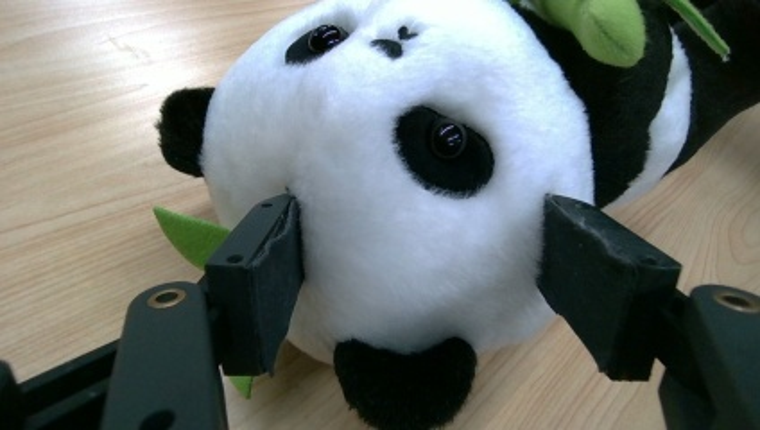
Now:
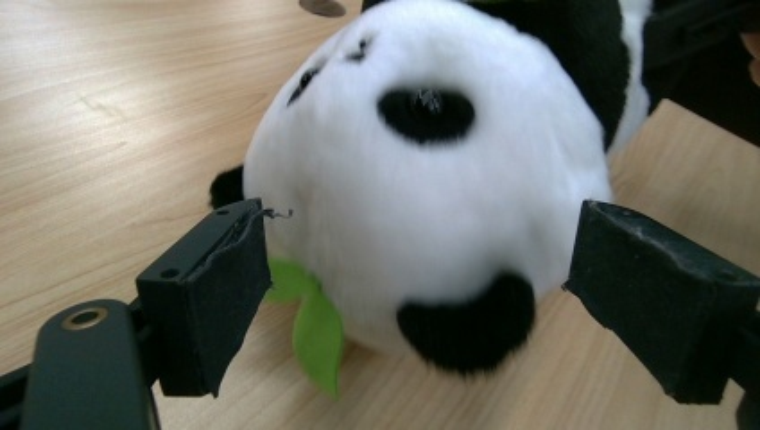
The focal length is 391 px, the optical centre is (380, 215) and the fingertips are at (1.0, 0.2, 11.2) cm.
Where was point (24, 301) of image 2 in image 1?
[32, 227]
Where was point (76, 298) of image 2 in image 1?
[82, 229]
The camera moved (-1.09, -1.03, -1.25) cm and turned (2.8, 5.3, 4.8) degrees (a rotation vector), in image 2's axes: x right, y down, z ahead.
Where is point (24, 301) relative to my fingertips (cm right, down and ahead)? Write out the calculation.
Same point in image 1: (32, 227)
Lens distortion: small
Without the rotation = (32, 227) rotated by (-2.8, -5.3, -4.8) degrees = (-37, 282)
Shift in x = -37 − 24 = -61 px
Pixels from centre = -37 − 380 = -417 px
Depth = (focal length × move right − pixels from centre × move ahead) / shift = (391 × (-1.09) − (-417) × (-1.25)) / (-61) = (-426.19 − 521.25) / (-61) = -947.44 / (-61) = 15.5 cm
Right of the camera ≈ -14.3 cm
Down from the camera ≈ 3.5 cm
From the fingertips = (right, down, depth) − fingertips = (-14.3, 3.5, 15.5) − (1.0, 0.2, 11.2) = (-15.3, 3.3, 4.3) cm
If I closed now, would that point be between the fingertips? no
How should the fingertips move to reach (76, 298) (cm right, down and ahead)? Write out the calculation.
Same point in image 1: (82, 229)
Lens distortion: small
Without the rotation = (82, 229) rotated by (-2.8, -5.3, -4.8) degrees = (22, 279)
Shift in x = 22 − 76 = -54 px
Pixels from centre = 22 − 380 = -358 px
Depth = (focal length × move right − pixels from centre × move ahead) / shift = (391 × (-1.09) − (-358) × (-1.25)) / (-54) = (-426.19 − 447.5) / (-54) = -873.69 / (-54) = 16.2 cm
Right of the camera ≈ -12.8 cm
Down from the camera ≈ 3.5 cm
From the fingertips = (right, down, depth) − fingertips = (-12.8, 3.5, 16.2) − (1.0, 0.2, 11.2) = (-13.8, 3.3, 5.0) cm
If I closed now, would that point be between the fingertips? no
